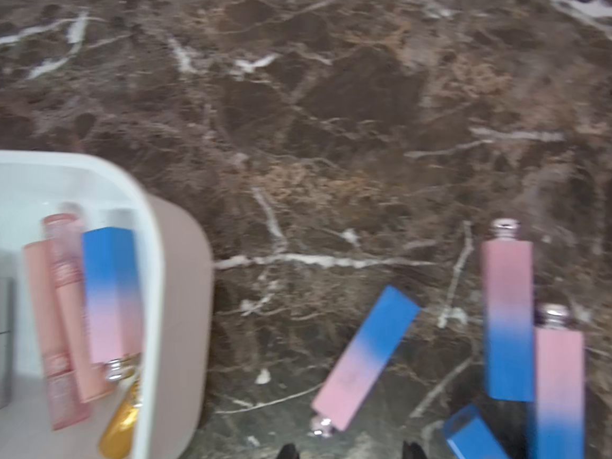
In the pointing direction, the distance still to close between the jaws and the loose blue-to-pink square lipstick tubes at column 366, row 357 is 0.069 metres.
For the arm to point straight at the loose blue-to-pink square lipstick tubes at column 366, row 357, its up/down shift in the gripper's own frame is 0.043 metres down.
